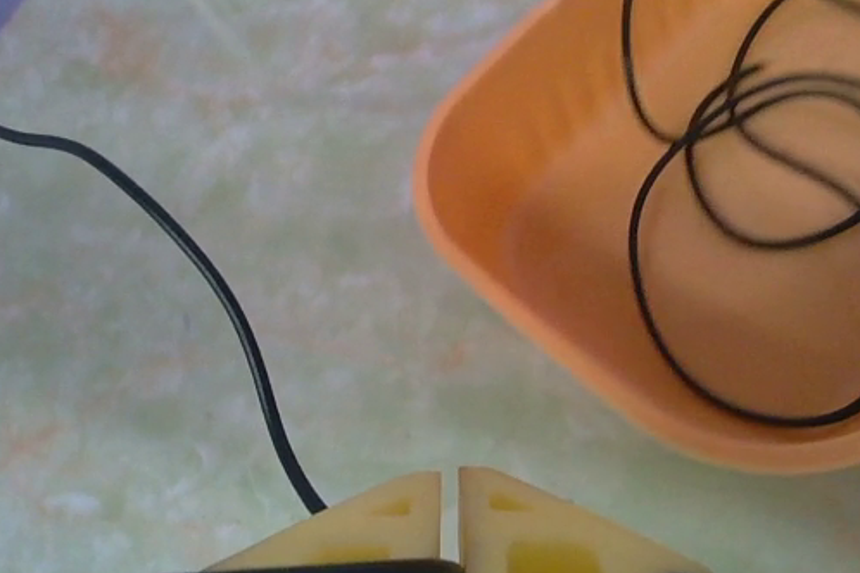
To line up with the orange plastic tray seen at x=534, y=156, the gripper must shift right.
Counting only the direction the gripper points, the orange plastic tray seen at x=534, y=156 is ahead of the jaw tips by 18 cm.
